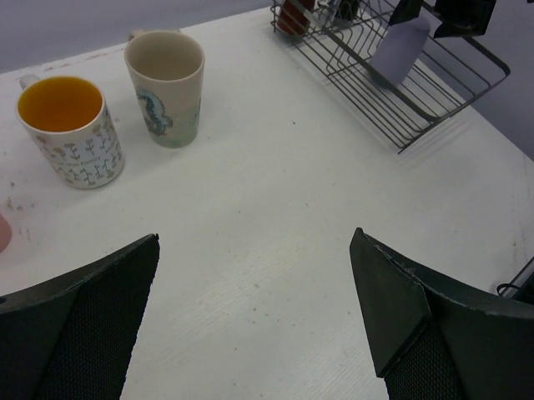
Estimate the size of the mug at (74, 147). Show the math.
True size ≈ 13.5 cm
Edge pixels: (51, 78), (89, 188)
Size in pixels = √((89 - 51)² + (188 - 78)²) = 116 px
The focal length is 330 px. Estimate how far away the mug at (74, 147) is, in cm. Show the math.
Distance from the camera = focal length · true size / size in pixels = 330 · 13.5 / 116 = 38.4 cm
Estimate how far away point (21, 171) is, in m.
0.425
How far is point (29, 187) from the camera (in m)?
0.417
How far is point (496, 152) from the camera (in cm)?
62.3
